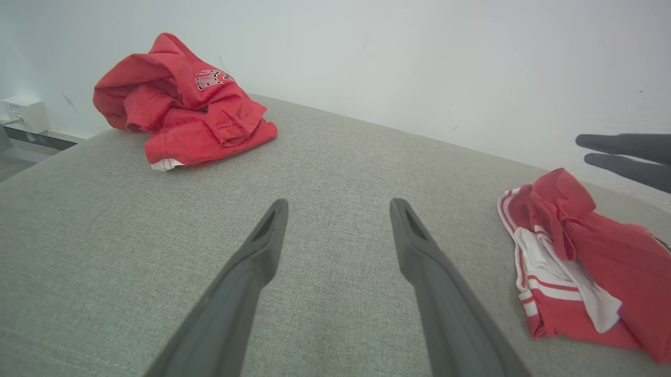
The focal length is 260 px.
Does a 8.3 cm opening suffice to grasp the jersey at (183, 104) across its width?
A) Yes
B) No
B) No
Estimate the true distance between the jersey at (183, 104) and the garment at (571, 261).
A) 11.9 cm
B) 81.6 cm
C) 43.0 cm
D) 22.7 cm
C) 43.0 cm
